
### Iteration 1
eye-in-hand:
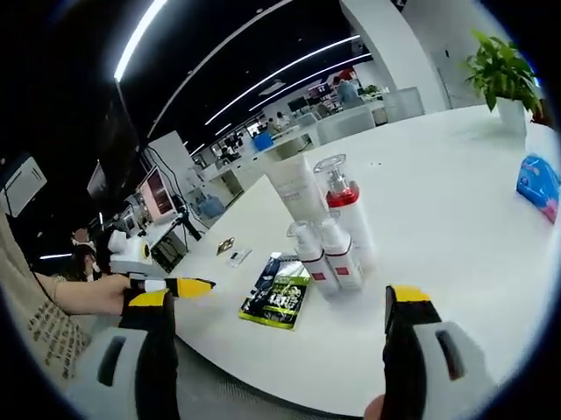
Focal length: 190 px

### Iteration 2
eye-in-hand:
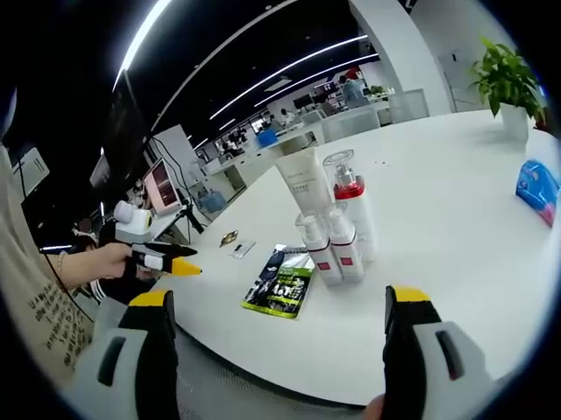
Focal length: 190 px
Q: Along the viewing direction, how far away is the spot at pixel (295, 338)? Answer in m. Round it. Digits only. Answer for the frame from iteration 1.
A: 0.20
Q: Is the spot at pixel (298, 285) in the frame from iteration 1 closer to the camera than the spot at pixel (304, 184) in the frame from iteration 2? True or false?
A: False
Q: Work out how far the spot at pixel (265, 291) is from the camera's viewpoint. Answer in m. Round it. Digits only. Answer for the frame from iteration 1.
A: 0.30
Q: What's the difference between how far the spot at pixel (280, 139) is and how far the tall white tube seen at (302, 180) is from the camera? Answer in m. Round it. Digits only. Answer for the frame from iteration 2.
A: 2.61
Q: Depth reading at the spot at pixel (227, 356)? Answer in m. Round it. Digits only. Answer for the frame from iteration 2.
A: 0.20
